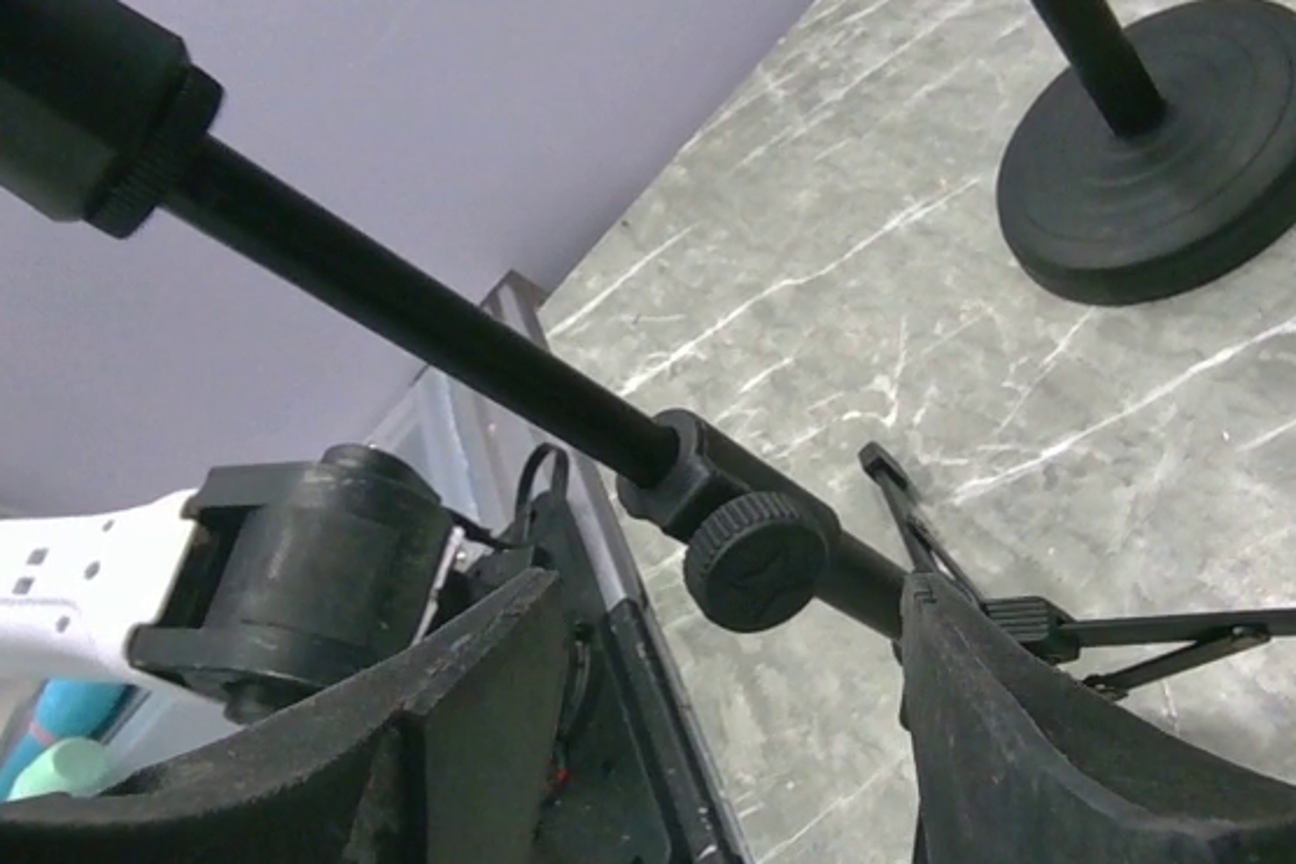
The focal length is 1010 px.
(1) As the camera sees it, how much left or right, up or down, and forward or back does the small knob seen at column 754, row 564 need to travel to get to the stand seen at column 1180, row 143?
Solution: right 0.125 m, up 0.111 m, forward 0.146 m
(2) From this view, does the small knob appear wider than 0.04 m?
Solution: no
